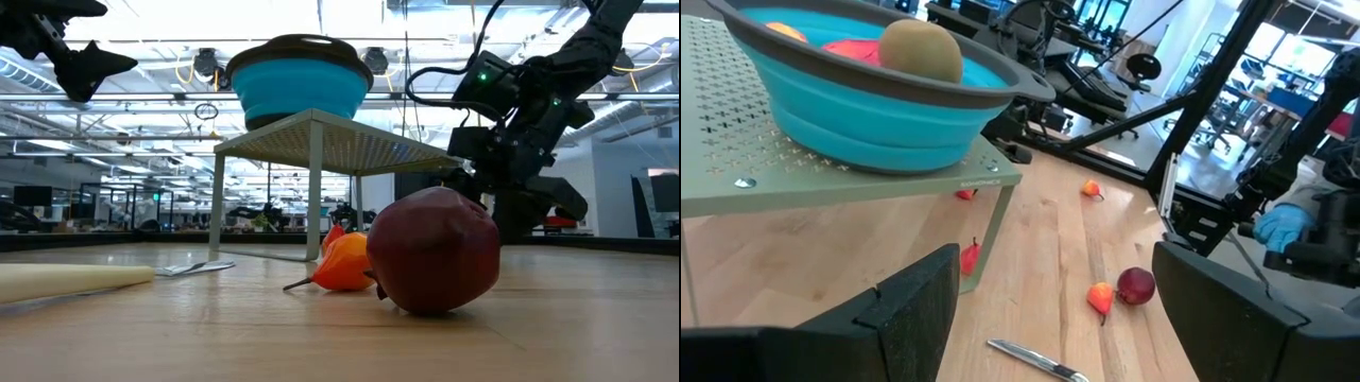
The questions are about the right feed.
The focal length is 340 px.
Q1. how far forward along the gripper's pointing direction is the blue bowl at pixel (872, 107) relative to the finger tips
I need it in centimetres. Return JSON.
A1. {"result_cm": 8.8}

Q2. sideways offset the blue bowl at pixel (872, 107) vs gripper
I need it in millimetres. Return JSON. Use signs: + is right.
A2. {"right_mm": -90}

